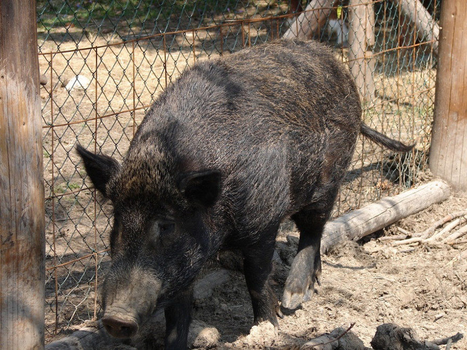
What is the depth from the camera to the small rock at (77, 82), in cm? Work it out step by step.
Opposite edges: (65, 85), (90, 82)
True size across the view ≈ 33.9 cm
Size in pixels = √((90 − 65)² + (85 − 82)²) = 25 px
Focal length ≈ 600 px
Depth = focal length × true size ÷ size in pixels = 600 × 33.9 ÷ 25 = 813.6 cm
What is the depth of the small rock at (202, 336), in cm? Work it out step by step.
Opposite edges: (188, 334), (220, 334)
True size across the view ≈ 19.5 cm
Size in pixels = 220 − 188 = 32 px
Depth = focal length × true size ÷ size in pixels = 600 × 19.5 ÷ 32 = 365.6 cm
